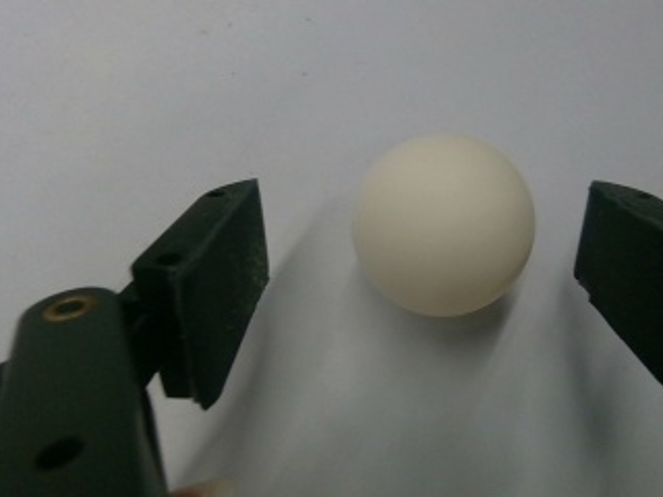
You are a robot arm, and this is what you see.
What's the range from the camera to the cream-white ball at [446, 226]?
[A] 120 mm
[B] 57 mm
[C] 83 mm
C
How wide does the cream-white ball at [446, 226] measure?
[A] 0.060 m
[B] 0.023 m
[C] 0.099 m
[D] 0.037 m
D
